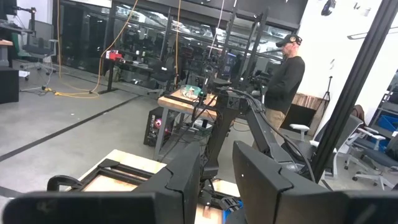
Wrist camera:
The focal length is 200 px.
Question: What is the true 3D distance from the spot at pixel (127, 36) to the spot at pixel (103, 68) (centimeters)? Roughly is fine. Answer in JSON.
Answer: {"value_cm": 107}

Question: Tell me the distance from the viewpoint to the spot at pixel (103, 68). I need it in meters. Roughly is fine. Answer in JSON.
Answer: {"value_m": 5.16}

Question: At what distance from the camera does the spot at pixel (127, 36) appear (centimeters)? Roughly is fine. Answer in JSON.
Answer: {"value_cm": 483}

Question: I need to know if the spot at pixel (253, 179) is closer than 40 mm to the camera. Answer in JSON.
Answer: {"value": false}

